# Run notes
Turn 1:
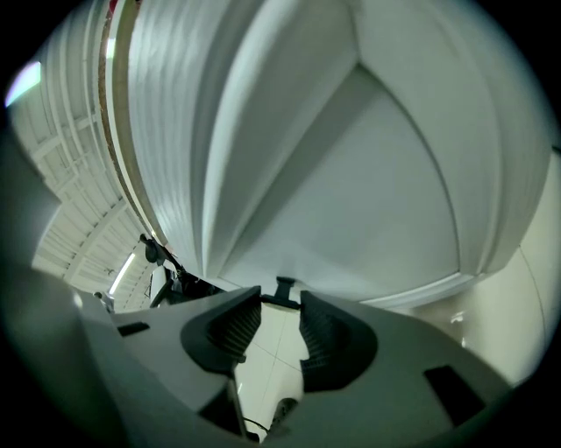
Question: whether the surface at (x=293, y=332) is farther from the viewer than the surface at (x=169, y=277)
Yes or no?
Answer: no

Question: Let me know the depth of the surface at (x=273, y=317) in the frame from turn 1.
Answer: approximately 64.6 cm

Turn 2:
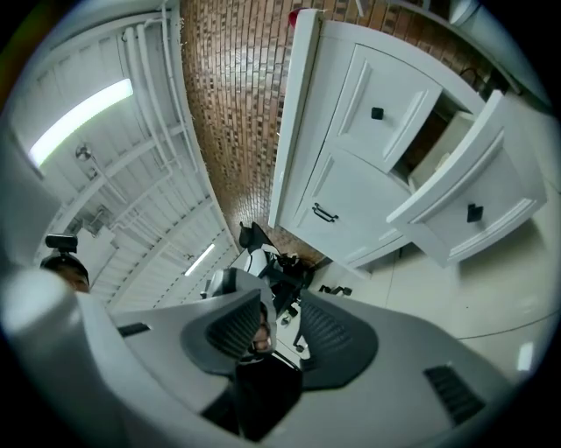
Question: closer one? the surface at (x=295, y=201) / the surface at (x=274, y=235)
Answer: the surface at (x=295, y=201)

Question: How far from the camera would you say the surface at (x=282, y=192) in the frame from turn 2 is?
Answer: approximately 61.1 cm

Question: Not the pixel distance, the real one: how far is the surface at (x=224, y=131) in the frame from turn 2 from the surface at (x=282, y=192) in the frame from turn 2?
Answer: approximately 109.3 cm

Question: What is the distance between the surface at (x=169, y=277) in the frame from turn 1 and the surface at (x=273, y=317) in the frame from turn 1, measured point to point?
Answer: approximately 74.2 cm

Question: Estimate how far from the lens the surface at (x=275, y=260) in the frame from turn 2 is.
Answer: approximately 94.6 cm

